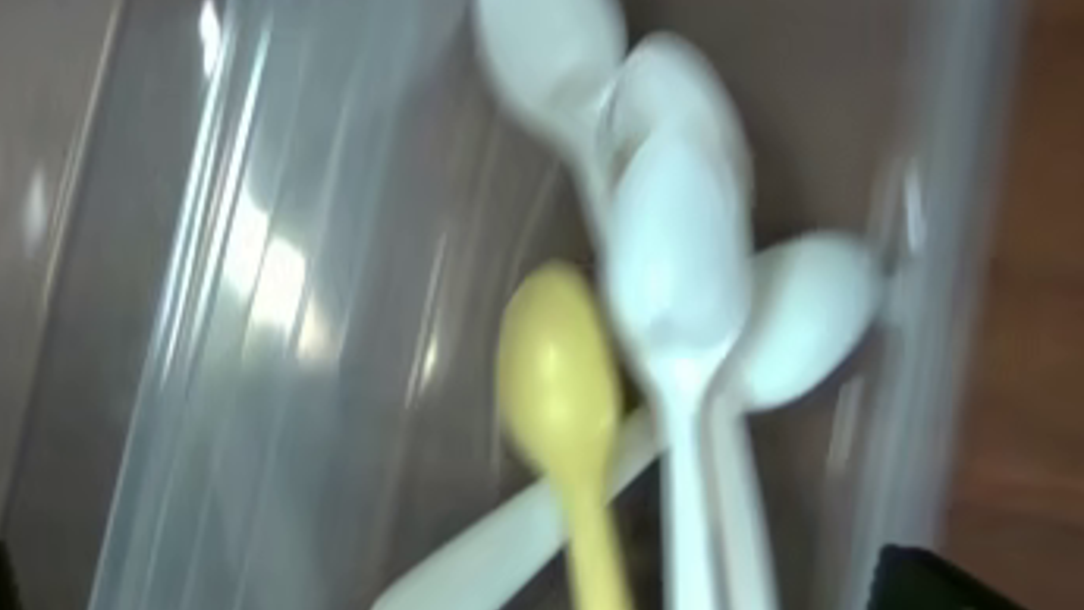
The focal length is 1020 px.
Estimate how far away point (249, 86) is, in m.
0.326
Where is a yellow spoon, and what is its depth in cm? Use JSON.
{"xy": [557, 372], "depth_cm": 25.2}
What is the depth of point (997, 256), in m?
0.243
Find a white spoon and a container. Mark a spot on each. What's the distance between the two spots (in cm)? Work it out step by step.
White spoon: pixel (551, 17), depth ≈ 27.3 cm
Container: pixel (193, 171), depth ≈ 32.7 cm
Gap across the image ≈ 11.6 cm
Depth gap = 32.7 - 27.3 = 5.4 cm
Distance = sqrt(gap across the image^2 + depth gap^2) = sqrt(11.6^2 + 5.4^2) = 12.8 cm
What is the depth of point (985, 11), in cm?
25.4
